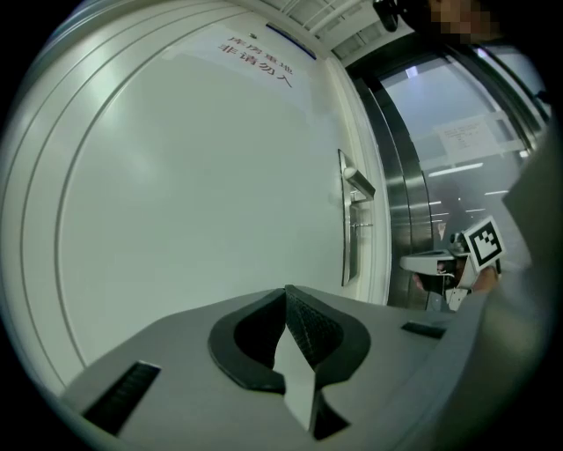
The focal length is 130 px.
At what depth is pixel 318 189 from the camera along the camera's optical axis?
237 mm

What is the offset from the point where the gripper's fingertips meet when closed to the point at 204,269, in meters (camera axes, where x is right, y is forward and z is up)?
(-0.087, 0.006, 0.007)

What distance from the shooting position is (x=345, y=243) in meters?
0.275

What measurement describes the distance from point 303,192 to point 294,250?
9.3 centimetres

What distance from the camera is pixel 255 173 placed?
16.1 centimetres

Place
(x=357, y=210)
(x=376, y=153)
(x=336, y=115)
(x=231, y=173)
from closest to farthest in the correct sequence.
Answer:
(x=231, y=173)
(x=357, y=210)
(x=336, y=115)
(x=376, y=153)

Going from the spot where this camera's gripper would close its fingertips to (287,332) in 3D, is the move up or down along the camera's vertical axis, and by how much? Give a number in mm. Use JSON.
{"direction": "down", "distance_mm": 109}

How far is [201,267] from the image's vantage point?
11.4 cm

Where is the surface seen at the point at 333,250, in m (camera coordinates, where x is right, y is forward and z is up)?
(0.097, 0.249, -0.053)

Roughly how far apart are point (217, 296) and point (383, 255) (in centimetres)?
41.1

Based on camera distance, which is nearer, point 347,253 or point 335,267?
point 335,267

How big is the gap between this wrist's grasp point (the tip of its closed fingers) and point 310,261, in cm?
10.1

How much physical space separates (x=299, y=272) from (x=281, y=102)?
0.307 metres

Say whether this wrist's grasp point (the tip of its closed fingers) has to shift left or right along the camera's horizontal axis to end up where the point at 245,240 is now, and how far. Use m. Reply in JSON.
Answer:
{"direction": "left", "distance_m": 0.052}

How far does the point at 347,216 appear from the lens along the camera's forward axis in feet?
0.937

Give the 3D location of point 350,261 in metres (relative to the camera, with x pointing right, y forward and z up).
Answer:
(0.150, 0.277, -0.086)

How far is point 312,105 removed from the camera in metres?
0.271

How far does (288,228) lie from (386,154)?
2.458ft

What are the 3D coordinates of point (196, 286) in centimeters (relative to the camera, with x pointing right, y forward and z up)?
(-8.6, 10.8, -6.2)

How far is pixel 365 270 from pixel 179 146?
0.427m

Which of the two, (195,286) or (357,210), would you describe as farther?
(357,210)

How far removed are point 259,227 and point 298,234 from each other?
0.064m

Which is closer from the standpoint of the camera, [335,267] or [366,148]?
[335,267]

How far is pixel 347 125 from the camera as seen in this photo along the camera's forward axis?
1.266 ft

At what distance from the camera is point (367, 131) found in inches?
15.38

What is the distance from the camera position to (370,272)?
29.7cm

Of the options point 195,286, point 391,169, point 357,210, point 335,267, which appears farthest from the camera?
point 391,169
